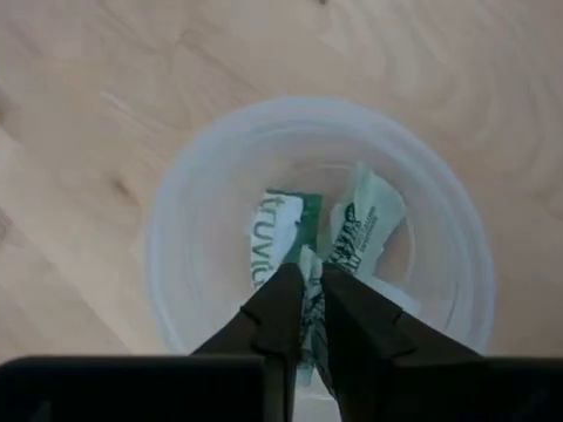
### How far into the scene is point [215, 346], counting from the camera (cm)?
6.0 centimeters

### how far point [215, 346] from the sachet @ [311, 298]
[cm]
4.1 centimeters

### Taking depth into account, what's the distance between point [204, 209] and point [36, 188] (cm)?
11.5 centimeters

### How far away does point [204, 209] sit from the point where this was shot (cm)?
17.9 centimeters

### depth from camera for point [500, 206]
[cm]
13.6 centimeters

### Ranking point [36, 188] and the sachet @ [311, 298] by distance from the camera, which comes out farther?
point [36, 188]

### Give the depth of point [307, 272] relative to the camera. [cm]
10.5 centimeters

